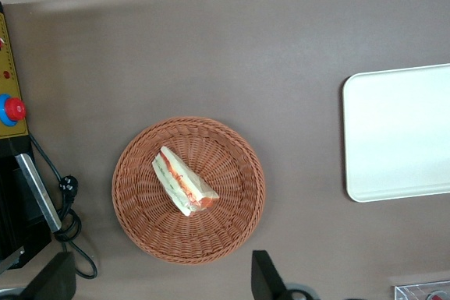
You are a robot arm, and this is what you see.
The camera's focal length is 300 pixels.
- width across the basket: 29.4 centimeters.
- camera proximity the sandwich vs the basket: The sandwich.
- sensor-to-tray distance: 61.8 centimeters.
